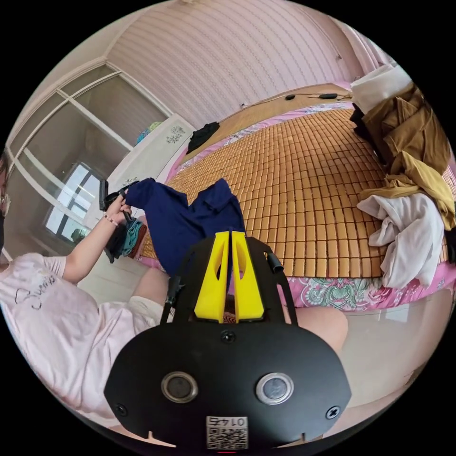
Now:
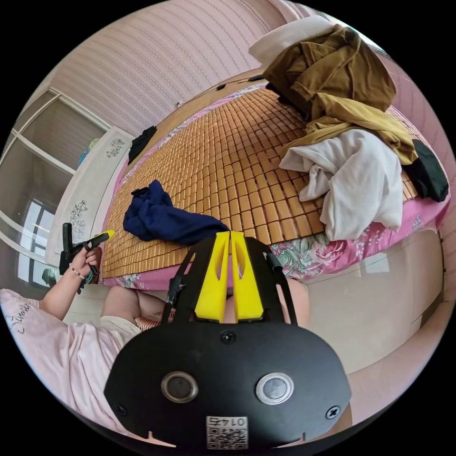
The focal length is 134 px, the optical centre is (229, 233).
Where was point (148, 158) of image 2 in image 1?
[211, 153]
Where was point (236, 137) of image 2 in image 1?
[315, 160]
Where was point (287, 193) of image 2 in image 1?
[360, 233]
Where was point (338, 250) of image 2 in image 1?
[384, 295]
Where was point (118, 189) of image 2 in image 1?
[173, 175]
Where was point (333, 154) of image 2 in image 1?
[403, 212]
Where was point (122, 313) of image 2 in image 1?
[157, 298]
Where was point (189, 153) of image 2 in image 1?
[261, 161]
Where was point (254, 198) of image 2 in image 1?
[330, 230]
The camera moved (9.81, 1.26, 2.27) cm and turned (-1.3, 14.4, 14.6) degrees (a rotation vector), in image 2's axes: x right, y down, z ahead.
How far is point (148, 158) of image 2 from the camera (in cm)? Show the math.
Match in image 1: (211, 153)
Lens distortion: too large to triangulate
Depth ≈ 80.5 cm
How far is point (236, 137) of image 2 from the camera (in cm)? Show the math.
Match in image 1: (315, 160)
Lens distortion: too large to triangulate
Depth ≈ 37.8 cm
